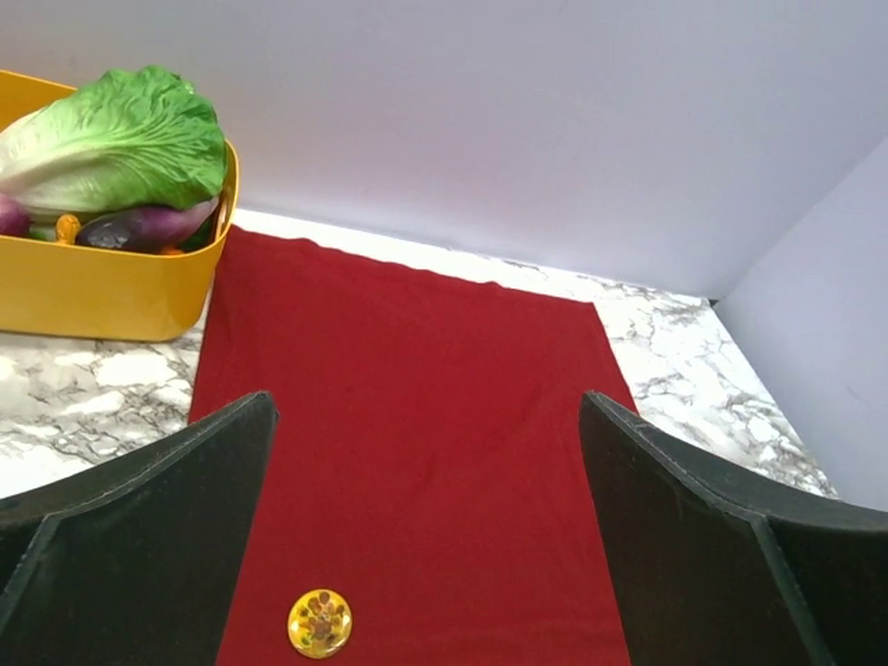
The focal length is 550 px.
Say how far the tool tip is from the red fabric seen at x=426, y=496. Give it in cm.
=> 35 centimetres
